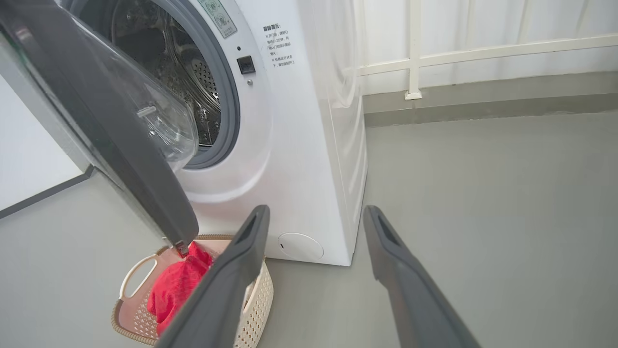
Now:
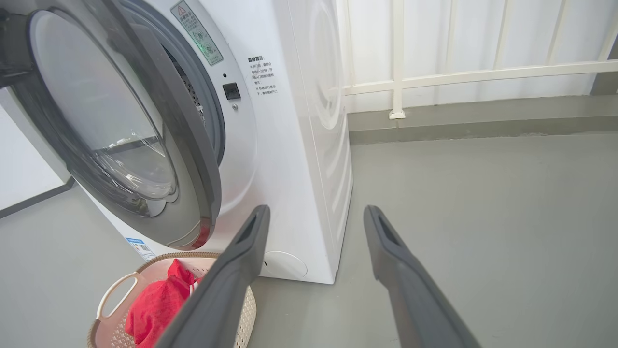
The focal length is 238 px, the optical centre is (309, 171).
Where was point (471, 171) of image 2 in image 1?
[493, 152]
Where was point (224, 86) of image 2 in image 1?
[238, 60]
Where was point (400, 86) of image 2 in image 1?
[416, 65]
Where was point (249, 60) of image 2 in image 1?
[264, 29]
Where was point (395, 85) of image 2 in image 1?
[412, 63]
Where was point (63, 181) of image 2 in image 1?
[81, 171]
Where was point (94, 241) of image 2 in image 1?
[114, 227]
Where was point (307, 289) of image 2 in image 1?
[324, 271]
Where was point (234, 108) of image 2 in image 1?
[249, 83]
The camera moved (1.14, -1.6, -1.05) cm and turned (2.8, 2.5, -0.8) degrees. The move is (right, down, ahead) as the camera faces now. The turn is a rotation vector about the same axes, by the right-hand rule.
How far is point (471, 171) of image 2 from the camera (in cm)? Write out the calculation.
Match in image 1: (493, 152)
Lens distortion: small
Without the rotation = (493, 152) rotated by (-2.8, -2.5, 0.8) degrees = (477, 166)
Parallax in x = 477 - 471 = 6 px, too small to triangulate
Depth by eye ≈ 74.4 cm
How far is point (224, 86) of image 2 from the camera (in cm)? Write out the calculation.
Match in image 1: (238, 60)
Lens distortion: small
Without the rotation = (238, 60) rotated by (-2.8, -2.5, 0.8) degrees = (230, 71)
Parallax in y = 71 - 86 = -15 px
Pixels from centre = 71 - 171 = -100 px
Depth = (focal length * move down - pixels from centre * move ahead) / parallax = (238 * (-1.6) - (-100) * (-1.05)) / (-15) = (-380.8 - 105) / (-15) = -485.8 / (-15) = 32.4 cm
